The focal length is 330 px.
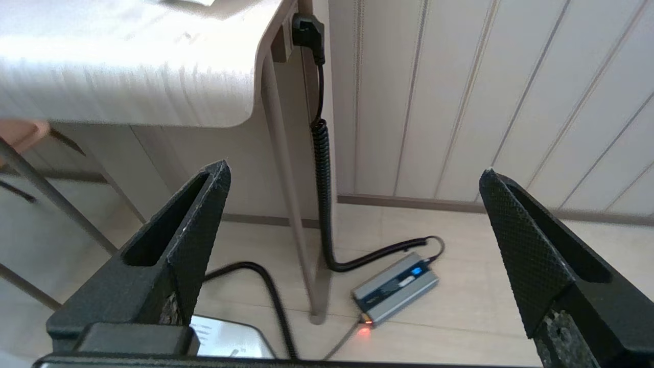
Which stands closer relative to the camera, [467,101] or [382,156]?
[467,101]

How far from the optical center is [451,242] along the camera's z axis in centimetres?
98.1

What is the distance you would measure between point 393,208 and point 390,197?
0.167ft

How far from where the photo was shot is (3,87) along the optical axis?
32.4 cm

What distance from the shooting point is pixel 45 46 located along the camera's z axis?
1.035 feet

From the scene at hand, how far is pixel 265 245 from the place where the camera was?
104.5cm

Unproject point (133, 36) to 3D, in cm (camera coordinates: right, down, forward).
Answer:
(-19.2, -14.6, 31.7)

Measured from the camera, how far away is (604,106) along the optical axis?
691 mm

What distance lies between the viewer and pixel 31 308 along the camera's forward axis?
100.9cm

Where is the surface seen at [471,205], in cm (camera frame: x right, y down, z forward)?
(44.1, 6.1, 102.3)

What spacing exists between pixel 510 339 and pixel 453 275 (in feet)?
0.651

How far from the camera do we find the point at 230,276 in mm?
981

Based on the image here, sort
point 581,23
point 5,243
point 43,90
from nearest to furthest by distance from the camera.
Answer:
point 43,90 → point 581,23 → point 5,243

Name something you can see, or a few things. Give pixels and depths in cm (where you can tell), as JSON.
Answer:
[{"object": "grey power adapter", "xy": [395, 288], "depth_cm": 87.7}, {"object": "coiled black cable", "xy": [322, 179]}]

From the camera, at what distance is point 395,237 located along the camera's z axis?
1.014 meters

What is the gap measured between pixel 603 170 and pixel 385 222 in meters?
0.585

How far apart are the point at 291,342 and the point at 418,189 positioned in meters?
0.562
